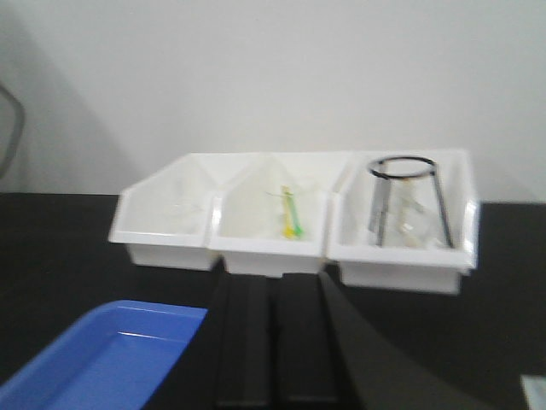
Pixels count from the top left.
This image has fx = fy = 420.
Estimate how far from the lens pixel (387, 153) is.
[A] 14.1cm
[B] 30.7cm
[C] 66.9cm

C

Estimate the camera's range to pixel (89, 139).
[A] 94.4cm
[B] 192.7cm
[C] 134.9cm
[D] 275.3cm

A

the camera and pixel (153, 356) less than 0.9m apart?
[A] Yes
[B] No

A

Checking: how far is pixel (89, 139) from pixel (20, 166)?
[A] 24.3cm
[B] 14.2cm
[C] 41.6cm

A

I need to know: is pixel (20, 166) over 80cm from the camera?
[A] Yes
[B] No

A

